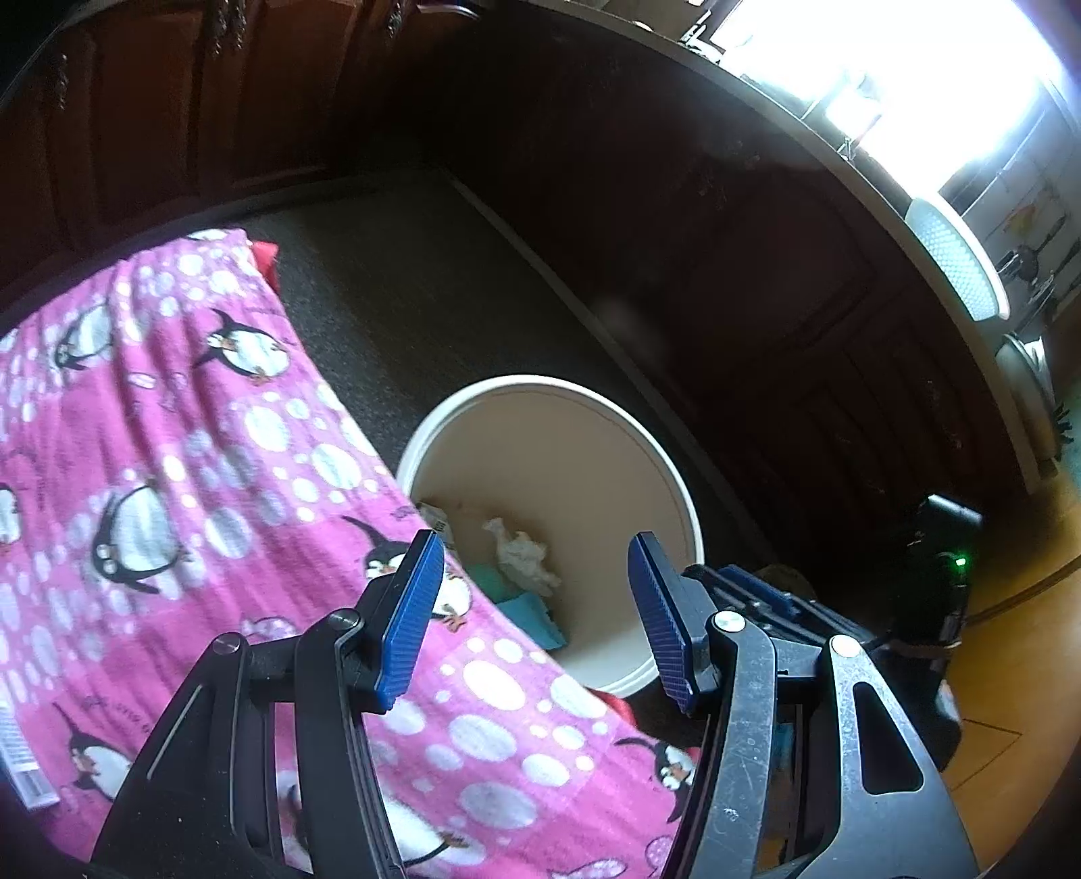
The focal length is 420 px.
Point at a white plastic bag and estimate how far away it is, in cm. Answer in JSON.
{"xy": [519, 556], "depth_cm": 48.2}
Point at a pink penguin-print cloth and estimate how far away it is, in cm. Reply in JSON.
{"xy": [189, 486], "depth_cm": 13.1}
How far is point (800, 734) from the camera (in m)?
0.056
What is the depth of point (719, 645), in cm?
7.0
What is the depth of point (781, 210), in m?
0.631
